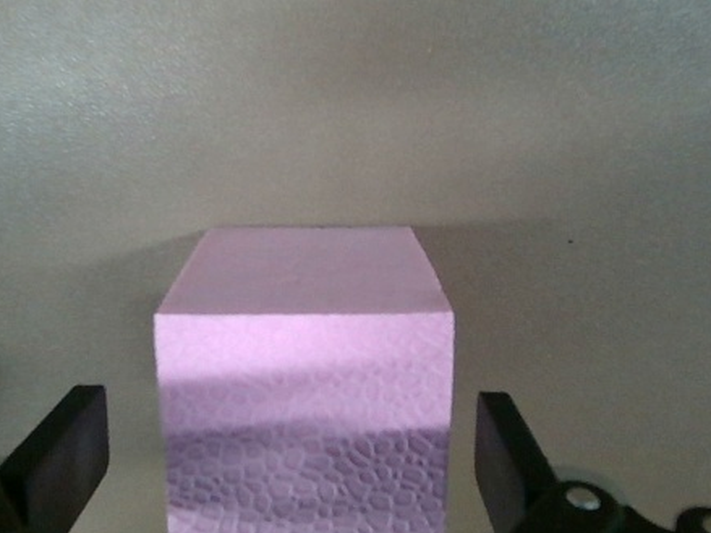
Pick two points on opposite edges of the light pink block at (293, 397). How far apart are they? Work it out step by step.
Real size ≈ 5.8 cm
Edges: (159, 397), (452, 397)
Apparent size = 452 - 159 = 293 px
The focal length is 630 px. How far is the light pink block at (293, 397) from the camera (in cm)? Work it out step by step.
Depth = focal length * real size / apparent size = 630 * 5.8 / 293 = 12.5 cm
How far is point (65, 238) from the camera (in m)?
0.184
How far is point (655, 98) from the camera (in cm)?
17.5
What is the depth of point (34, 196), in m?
0.181
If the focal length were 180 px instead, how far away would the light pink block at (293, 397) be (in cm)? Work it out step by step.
Depth = focal length * real size / apparent size = 180 * 5.8 / 293 = 3.6 cm
